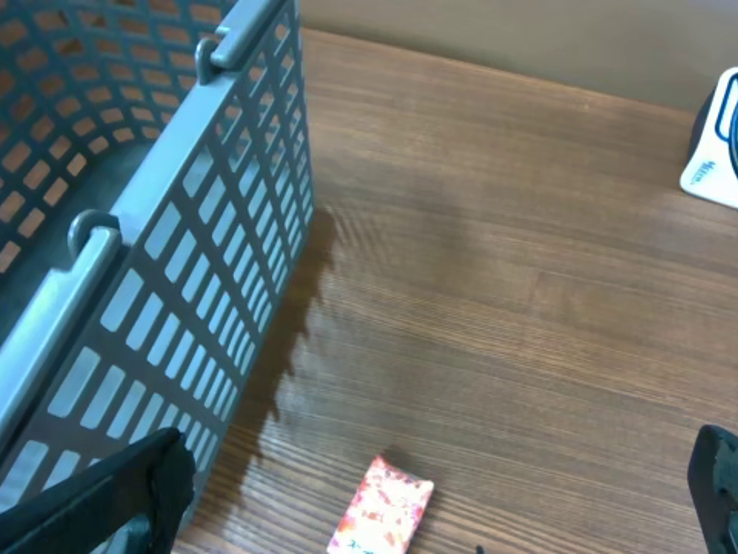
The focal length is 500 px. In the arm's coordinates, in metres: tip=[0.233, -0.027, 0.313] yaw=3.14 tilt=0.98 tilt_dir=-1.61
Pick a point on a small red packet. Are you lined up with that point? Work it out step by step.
Small red packet: pixel (377, 525)
Where the gripper would land if it went straight down: (416, 535)
Offset right in the picture ≈ -0.028 m
Offset up in the picture ≈ 0.006 m
Picture right, in the arm's axes = (cos(yaw), sin(yaw)) = (cos(3.14), sin(3.14)) = (-1.000, 0.002)
Picture up, in the arm's axes = (-sin(yaw), cos(yaw)) = (-0.002, -1.000)
Move = offset right × picture right + offset up × picture up = -0.028 × (-1.000, 0.002) + 0.006 × (-0.002, -1.000) = (0.028, -0.006) m
Target = tip + move = (0.233, -0.027) + (0.028, -0.006) = (0.261, -0.033) m
Length of the move = √(0.028² + (-0.006)²) = 0.029 m
Lined up (within 0.02 m)? 0.029 ≥ 0.02, so no
